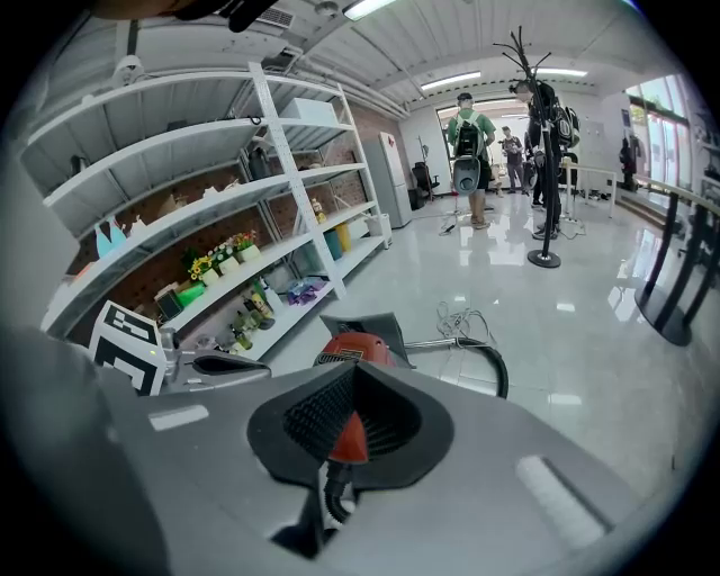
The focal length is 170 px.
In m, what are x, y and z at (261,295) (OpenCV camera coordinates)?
(-0.678, 0.057, 1.090)

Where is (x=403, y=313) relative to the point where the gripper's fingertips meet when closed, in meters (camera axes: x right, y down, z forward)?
(0.282, 0.110, 0.929)

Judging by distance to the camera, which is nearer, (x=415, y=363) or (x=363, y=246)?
(x=415, y=363)

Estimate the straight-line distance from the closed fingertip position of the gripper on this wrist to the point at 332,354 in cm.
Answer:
27.8

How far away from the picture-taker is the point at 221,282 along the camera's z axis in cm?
78.0

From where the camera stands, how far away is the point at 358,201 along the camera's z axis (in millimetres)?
2537

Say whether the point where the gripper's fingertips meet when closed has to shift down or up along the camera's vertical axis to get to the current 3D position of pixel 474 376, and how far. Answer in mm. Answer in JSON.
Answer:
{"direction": "down", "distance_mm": 318}

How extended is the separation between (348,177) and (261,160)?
5.940 feet

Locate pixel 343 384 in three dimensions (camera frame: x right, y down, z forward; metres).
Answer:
(-0.009, 0.059, 0.095)

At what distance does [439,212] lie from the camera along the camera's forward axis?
9.498 feet

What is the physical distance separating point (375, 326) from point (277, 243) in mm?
1105

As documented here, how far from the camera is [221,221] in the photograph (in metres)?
1.12

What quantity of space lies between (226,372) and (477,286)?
1281 mm

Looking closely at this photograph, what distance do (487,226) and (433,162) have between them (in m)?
3.40

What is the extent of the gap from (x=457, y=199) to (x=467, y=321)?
156.38 inches

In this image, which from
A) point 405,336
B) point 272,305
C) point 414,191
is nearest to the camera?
point 405,336

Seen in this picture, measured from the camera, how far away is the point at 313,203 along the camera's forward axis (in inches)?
48.69

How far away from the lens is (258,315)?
1.06 meters

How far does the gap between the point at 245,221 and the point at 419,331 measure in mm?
1600

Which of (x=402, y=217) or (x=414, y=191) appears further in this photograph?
(x=414, y=191)

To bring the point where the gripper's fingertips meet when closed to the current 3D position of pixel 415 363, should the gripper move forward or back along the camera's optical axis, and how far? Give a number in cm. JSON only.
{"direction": "forward", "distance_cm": 62.3}

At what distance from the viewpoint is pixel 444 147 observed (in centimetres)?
350.1

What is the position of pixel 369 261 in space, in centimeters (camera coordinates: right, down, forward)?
(11.6, -28.5, 187.2)

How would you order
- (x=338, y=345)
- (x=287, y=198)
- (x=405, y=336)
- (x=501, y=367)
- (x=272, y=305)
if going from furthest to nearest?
(x=287, y=198) > (x=272, y=305) > (x=405, y=336) > (x=501, y=367) > (x=338, y=345)

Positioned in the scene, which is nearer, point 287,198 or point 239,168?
point 239,168

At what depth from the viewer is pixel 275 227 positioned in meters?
1.44

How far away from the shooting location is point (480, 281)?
3.393 ft
